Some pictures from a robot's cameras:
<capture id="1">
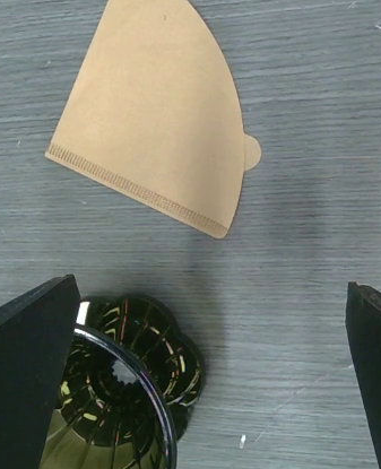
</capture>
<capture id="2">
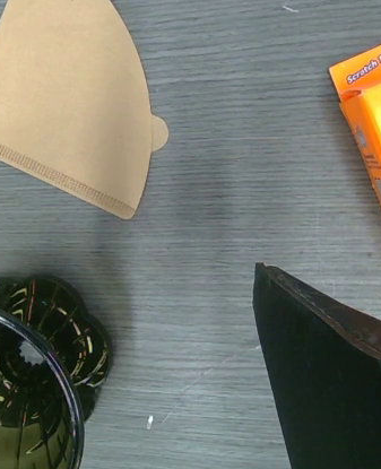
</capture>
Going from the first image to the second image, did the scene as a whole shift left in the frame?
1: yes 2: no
1
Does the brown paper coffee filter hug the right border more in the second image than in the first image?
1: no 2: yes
1
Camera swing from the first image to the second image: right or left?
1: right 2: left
1
